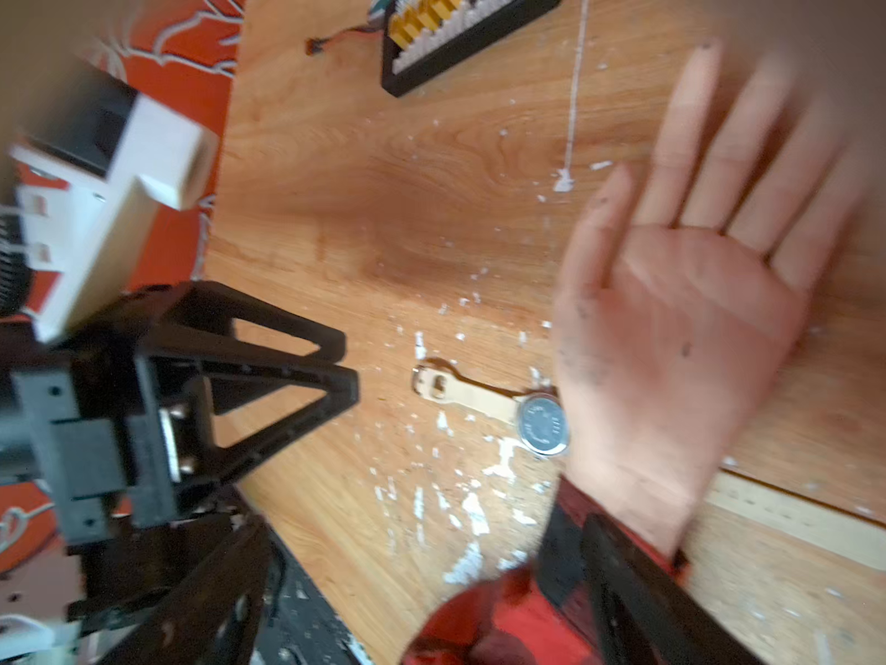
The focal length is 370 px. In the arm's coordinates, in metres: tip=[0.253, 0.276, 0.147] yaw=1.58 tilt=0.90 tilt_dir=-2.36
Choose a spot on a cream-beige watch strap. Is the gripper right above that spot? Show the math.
Cream-beige watch strap: pixel (833, 530)
Spot straight below the gripper: (568, 471)
Gap right in the picture ≈ 0.083 m
Gap up in the picture ≈ -0.013 m
Picture right, in the arm's axes = (cos(yaw), sin(yaw)) = (cos(1.58), sin(1.58)) = (-0.009, 1.000)
Picture up, in the arm's axes = (-sin(yaw), cos(yaw)) = (-1.000, -0.009)
Move = gap right × picture right + gap up × picture up = 0.083 × (-0.009, 1.000) + (-0.013) × (-1.000, -0.009) = (0.012, 0.083) m
Target = tip + move = (0.253, 0.276) + (0.012, 0.083) = (0.265, 0.359) m
Length of the move = √(0.012² + 0.083²) = 0.084 m
Lined up (within 0.02 m)? 0.084 ≥ 0.02, so no
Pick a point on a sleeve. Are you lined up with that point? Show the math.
Sleeve: pixel (520, 619)
Spot straight below the gripper: (568, 471)
Gap right in the picture ≈ -0.018 m
Gap up in the picture ≈ -0.057 m
Picture right, in the arm's axes = (cos(yaw), sin(yaw)) = (cos(1.58), sin(1.58)) = (-0.009, 1.000)
Picture up, in the arm's axes = (-sin(yaw), cos(yaw)) = (-1.000, -0.009)
Move = gap right × picture right + gap up × picture up = -0.018 × (-0.009, 1.000) + (-0.057) × (-1.000, -0.009) = (0.057, -0.017) m
Target = tip + move = (0.253, 0.276) + (0.057, -0.017) = (0.310, 0.259) m
Length of the move = √(0.057² + (-0.017)²) = 0.059 m
Lined up (within 0.02 m)? 0.059 ≥ 0.02, so no
